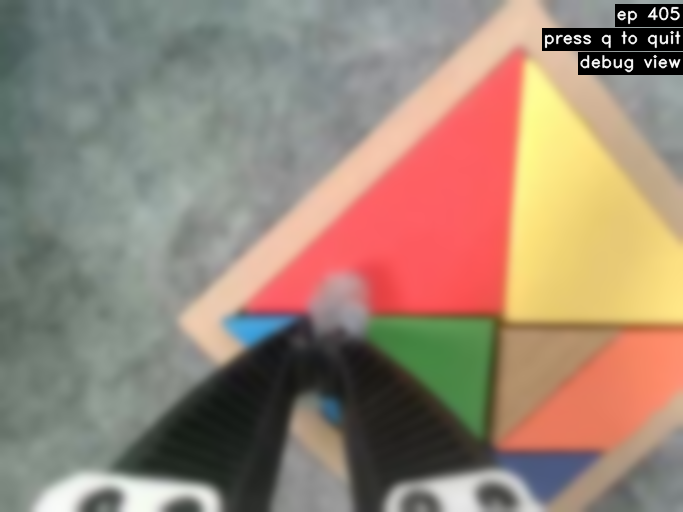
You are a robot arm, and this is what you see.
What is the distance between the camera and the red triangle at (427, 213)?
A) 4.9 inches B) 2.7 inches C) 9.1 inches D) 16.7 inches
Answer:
A) 4.9 inches
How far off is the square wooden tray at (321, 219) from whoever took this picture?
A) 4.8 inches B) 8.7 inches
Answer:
A) 4.8 inches
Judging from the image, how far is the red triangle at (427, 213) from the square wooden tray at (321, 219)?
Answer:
1.1 inches
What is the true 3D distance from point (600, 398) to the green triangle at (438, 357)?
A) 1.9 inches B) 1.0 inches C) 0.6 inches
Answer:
A) 1.9 inches
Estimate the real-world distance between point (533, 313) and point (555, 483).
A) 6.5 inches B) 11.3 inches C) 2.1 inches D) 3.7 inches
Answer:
C) 2.1 inches
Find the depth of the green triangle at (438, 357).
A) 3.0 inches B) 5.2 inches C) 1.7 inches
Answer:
B) 5.2 inches
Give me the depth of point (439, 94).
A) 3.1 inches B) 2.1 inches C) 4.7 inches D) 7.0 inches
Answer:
C) 4.7 inches
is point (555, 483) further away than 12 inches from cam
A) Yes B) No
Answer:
B) No
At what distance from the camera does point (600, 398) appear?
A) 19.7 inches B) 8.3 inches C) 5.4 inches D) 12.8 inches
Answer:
C) 5.4 inches
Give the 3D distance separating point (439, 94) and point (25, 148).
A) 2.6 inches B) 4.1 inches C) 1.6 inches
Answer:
B) 4.1 inches
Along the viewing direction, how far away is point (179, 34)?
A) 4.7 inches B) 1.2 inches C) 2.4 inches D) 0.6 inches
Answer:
A) 4.7 inches
